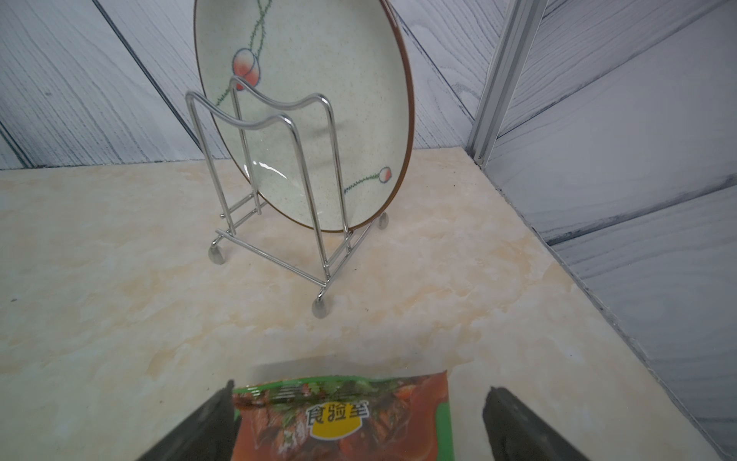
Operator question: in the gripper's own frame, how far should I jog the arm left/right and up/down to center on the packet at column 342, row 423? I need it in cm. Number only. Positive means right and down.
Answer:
-1.1, 4.0
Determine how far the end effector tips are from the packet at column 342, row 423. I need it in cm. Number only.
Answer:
4.4
